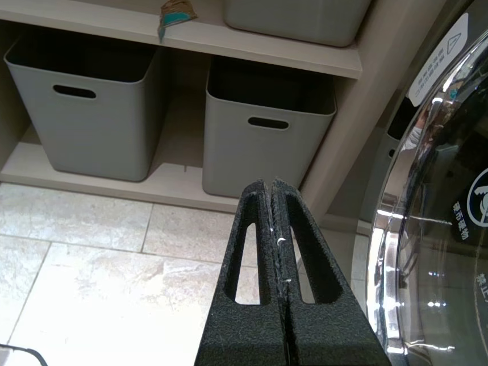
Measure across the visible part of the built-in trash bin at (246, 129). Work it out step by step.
Actual size: about 23.6 cm
Opposite edges: (205, 123), (319, 142)
Size in the image = sqrt((319 - 205)^2 + (142 - 123)^2) = 116 px
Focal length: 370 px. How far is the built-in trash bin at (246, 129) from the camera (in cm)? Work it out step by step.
Distance = focal length * actual size / size in the image = 370 * 23.6 / 116 = 75.3 cm
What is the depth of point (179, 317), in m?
0.768
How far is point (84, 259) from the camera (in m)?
0.814
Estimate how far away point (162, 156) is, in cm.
99.0
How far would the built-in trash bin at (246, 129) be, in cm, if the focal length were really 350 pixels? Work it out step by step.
Distance = focal length * actual size / size in the image = 350 * 23.6 / 116 = 71.2 cm
